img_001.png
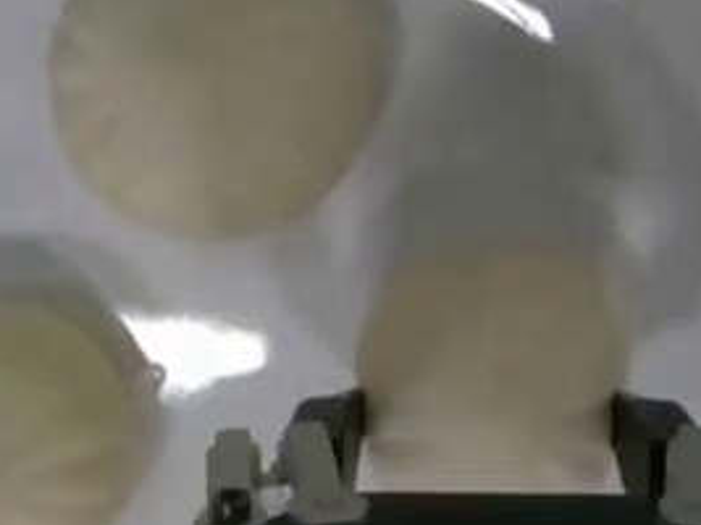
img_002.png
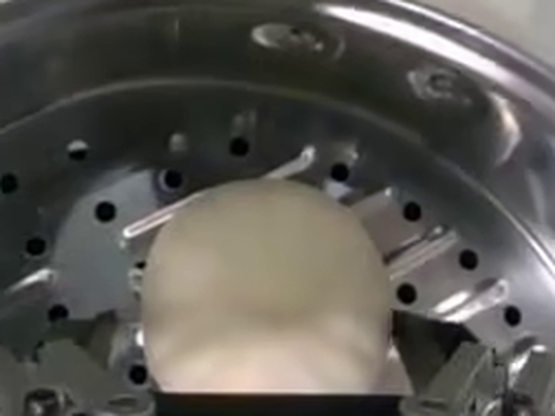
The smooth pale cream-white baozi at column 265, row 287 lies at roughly 23 centimeters from the camera.
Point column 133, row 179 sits 24 centimeters from the camera.
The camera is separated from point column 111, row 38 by 20 centimeters.
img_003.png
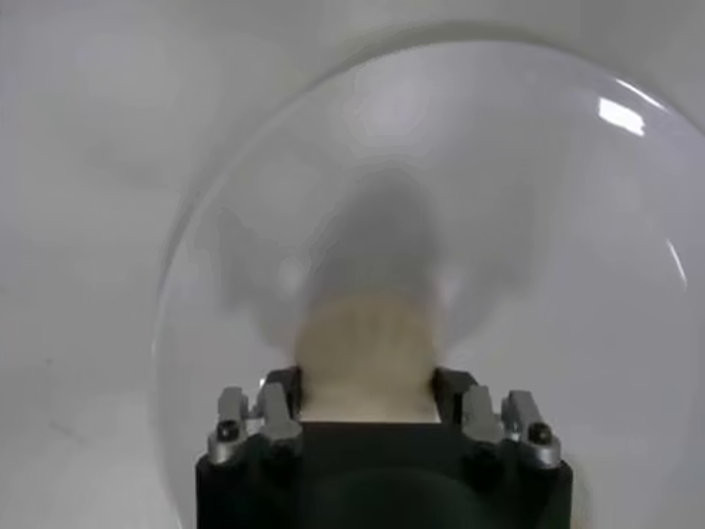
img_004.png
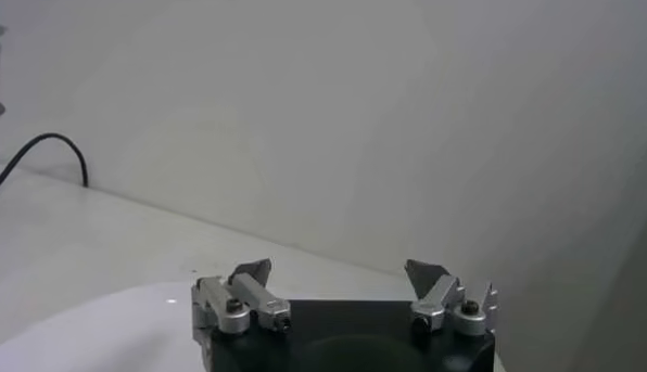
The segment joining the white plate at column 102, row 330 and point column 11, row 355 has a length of 6 centimeters.
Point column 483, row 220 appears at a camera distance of 52 centimeters.
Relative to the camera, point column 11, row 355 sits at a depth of 23 centimeters.
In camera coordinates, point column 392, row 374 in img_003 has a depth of 23 centimeters.
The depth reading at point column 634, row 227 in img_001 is 24 centimeters.
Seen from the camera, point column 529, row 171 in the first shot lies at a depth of 24 centimeters.
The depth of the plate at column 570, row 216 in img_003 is 25 centimeters.
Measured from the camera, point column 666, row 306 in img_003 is 26 centimeters away.
